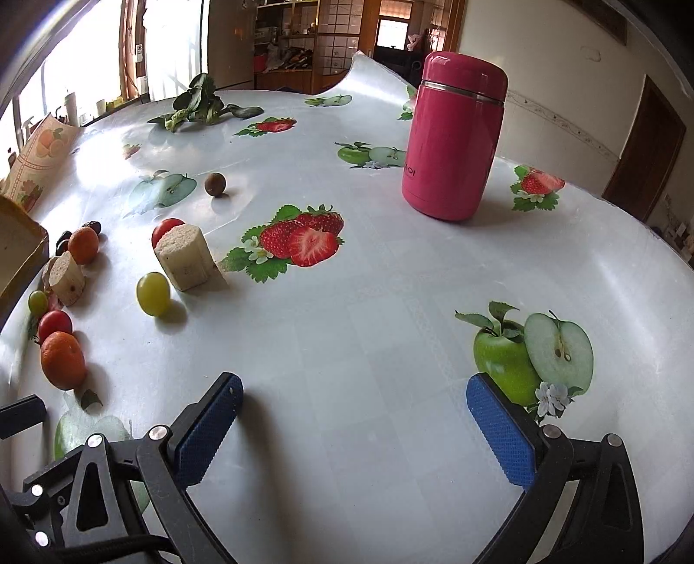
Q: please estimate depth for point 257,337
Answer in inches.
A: I'd say 5.0 in.
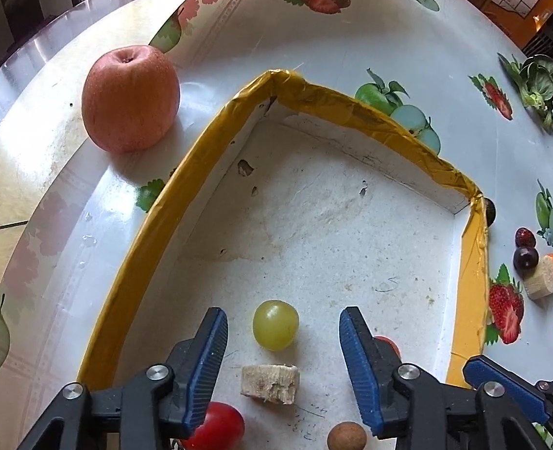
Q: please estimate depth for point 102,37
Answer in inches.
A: I'd say 11.1 in.
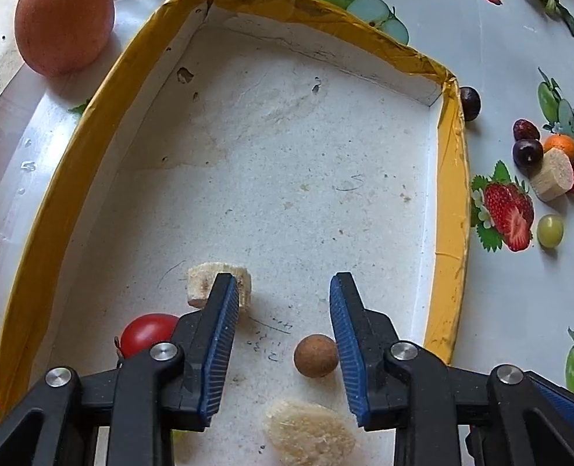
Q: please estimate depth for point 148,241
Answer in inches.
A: I'd say 6.8 in.
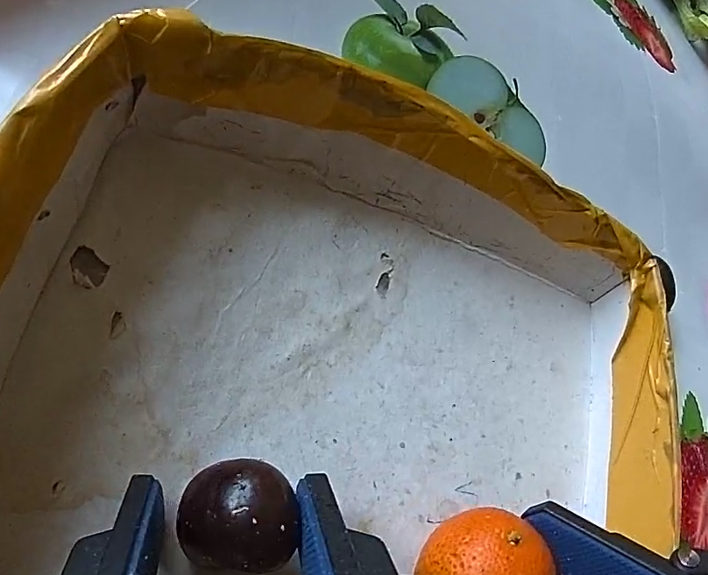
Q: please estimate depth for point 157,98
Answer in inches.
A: I'd say 5.4 in.
